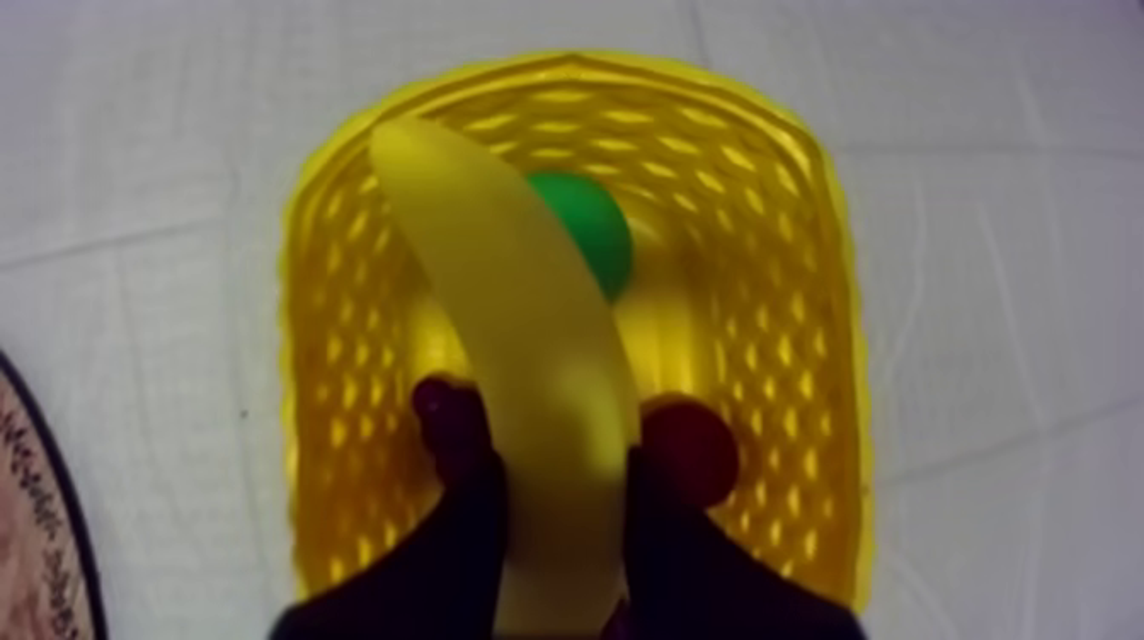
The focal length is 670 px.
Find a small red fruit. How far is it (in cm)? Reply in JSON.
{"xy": [693, 446], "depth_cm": 24.7}
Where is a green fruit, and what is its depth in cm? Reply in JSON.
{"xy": [593, 227], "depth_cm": 23.4}
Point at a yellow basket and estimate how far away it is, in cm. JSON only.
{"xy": [819, 240], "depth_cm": 20.7}
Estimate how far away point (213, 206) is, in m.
0.274
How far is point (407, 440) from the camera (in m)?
0.235
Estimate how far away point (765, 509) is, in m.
0.249
